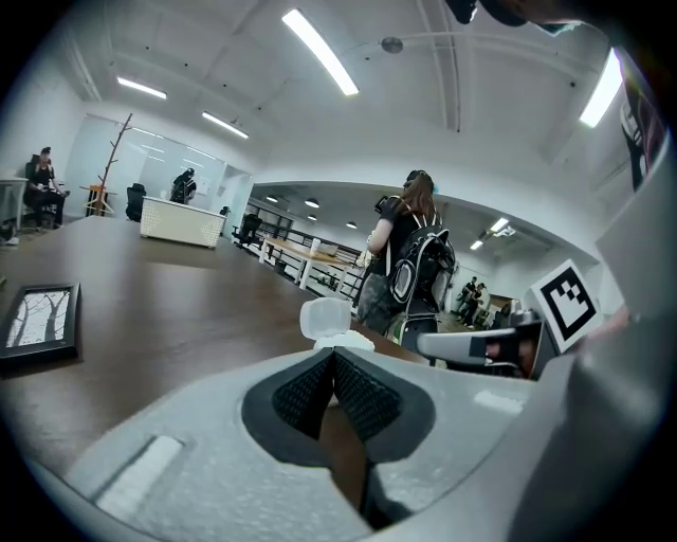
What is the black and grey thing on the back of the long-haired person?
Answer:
It is a backpack.
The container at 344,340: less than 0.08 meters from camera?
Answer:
nope
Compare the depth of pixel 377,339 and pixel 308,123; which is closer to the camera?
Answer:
Pixel 377,339 is nearer the lens.
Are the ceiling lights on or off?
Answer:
They are on.
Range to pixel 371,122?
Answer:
Depth: 2.36 meters.
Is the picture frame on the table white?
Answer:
No, its frame is black.
